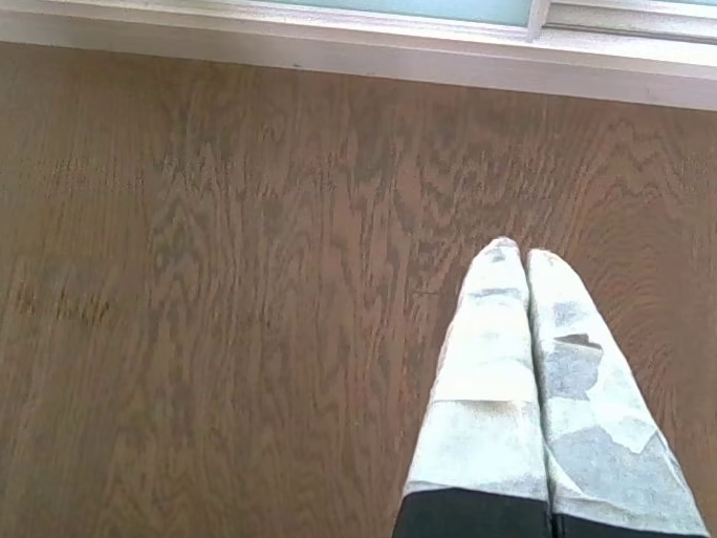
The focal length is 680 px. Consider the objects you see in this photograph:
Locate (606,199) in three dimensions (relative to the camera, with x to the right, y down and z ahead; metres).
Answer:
(0.244, -0.069, 0.640)

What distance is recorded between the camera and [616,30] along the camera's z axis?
1.924 ft

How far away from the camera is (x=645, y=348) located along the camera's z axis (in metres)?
0.605

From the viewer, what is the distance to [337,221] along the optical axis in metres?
0.670

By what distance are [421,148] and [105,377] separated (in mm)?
370

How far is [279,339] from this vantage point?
650 millimetres

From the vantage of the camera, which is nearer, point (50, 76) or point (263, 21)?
point (263, 21)

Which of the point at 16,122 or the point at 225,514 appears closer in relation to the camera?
the point at 225,514

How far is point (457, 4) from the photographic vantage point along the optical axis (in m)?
0.582

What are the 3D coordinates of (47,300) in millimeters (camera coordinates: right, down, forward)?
(-291, 31, 686)

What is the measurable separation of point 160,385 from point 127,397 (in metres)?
0.032

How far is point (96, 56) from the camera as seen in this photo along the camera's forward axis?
740 mm

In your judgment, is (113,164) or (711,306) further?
(113,164)

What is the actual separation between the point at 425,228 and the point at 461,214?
0.038 meters

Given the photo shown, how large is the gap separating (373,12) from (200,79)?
0.205m

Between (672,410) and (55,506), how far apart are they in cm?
57.1

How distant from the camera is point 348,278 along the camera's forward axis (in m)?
0.656

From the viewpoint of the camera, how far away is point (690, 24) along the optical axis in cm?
57.8

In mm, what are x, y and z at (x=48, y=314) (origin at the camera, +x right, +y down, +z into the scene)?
(-289, 44, 683)

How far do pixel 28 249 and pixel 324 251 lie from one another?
285 millimetres

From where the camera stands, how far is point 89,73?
2.418 ft
